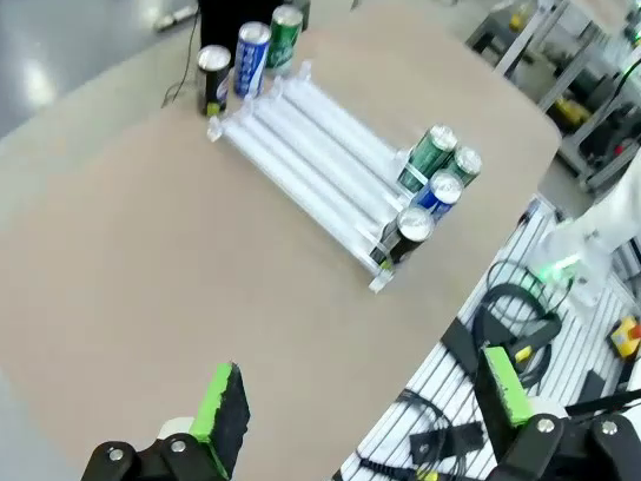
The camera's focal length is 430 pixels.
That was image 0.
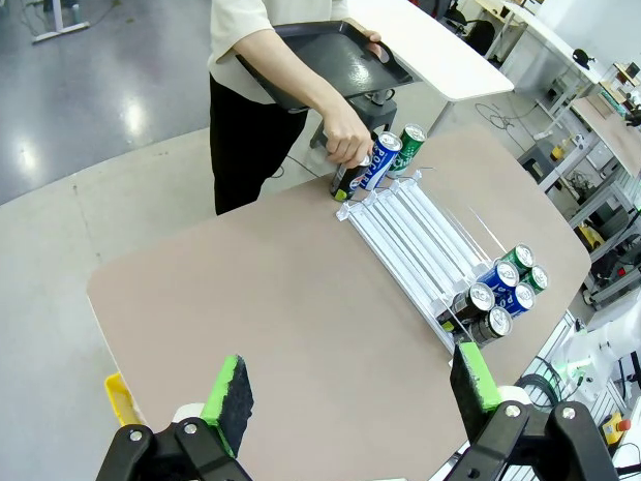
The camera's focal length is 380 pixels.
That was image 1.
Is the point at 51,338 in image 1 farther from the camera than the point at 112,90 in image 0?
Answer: no
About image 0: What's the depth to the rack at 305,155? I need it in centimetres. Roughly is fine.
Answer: roughly 70 centimetres
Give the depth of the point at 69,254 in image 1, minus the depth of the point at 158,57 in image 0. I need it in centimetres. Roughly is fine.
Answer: -54 centimetres
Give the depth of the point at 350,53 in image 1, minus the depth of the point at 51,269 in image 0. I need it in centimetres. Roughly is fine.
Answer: 31 centimetres
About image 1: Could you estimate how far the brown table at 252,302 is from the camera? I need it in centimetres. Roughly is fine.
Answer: roughly 61 centimetres
